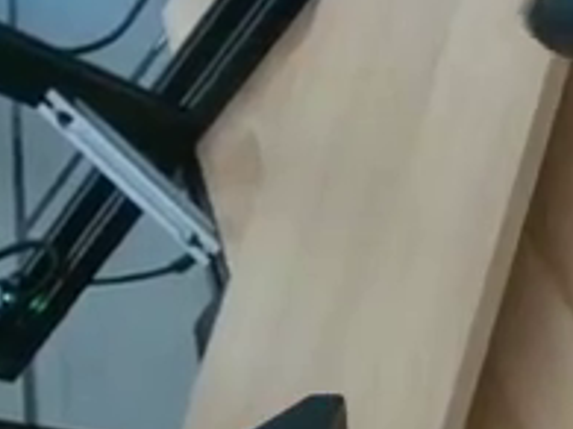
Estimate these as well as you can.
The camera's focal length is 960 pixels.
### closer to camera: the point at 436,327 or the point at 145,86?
the point at 436,327

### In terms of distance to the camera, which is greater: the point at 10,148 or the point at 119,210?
the point at 10,148

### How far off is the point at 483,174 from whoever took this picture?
40.2 centimetres

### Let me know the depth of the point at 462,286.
39.0 centimetres

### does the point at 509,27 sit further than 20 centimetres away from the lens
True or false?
true

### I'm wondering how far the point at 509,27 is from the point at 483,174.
6.9 centimetres

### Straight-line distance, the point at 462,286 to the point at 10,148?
361.3 centimetres

